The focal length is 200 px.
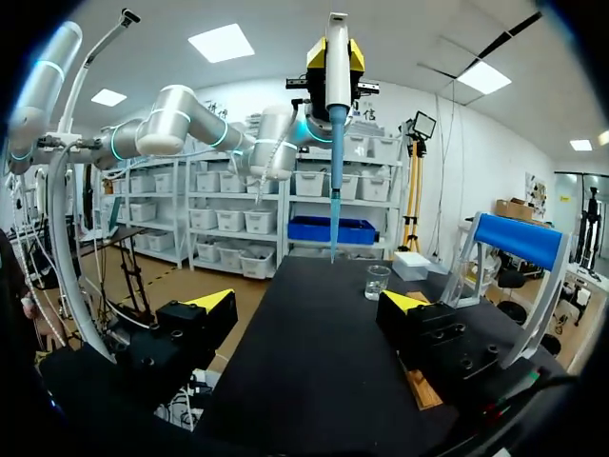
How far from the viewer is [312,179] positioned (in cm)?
183.2

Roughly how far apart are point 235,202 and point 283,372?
2.40m

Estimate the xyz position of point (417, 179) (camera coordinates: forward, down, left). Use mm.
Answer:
(1945, -471, -1194)

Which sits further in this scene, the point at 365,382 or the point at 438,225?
the point at 438,225

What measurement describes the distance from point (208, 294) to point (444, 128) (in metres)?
3.60

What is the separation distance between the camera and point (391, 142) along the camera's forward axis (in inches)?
69.20

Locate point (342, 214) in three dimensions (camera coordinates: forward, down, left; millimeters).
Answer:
(2451, -95, -412)

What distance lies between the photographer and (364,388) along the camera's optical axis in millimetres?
222

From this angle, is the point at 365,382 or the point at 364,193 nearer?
the point at 365,382

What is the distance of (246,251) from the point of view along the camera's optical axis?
2.09 metres

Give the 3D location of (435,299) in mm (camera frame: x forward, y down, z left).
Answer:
(474, 227, -373)

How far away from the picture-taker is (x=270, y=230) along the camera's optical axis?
6.933 feet

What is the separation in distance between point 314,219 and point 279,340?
2.09 metres

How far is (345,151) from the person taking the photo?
6.123ft

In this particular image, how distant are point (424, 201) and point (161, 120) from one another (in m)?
2.75

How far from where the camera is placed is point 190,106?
394mm

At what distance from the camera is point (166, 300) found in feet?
4.75

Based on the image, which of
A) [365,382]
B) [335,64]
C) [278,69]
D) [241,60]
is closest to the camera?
[335,64]

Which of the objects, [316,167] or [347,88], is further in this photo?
[316,167]

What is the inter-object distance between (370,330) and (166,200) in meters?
3.22

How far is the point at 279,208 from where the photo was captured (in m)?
1.96

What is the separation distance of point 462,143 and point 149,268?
4737 millimetres

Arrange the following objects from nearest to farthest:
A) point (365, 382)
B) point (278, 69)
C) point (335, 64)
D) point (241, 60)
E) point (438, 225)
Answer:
1. point (335, 64)
2. point (365, 382)
3. point (241, 60)
4. point (278, 69)
5. point (438, 225)
